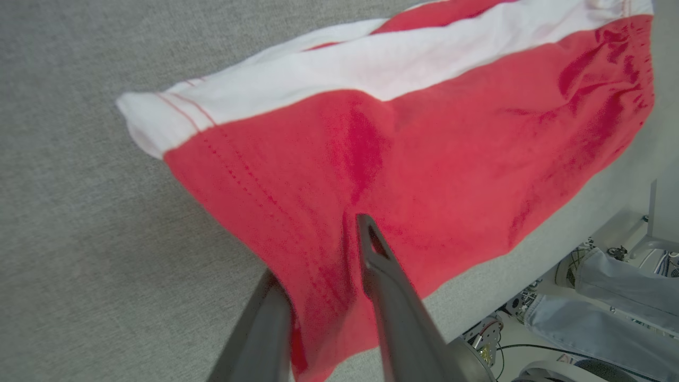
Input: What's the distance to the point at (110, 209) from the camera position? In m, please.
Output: ~0.109 m
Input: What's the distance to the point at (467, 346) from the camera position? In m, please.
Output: ~0.394 m
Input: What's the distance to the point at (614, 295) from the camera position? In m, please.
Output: ~0.619 m
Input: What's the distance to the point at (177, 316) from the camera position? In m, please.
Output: ~0.131 m
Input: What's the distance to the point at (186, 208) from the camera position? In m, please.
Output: ~0.122 m
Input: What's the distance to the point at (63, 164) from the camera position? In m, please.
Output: ~0.100 m
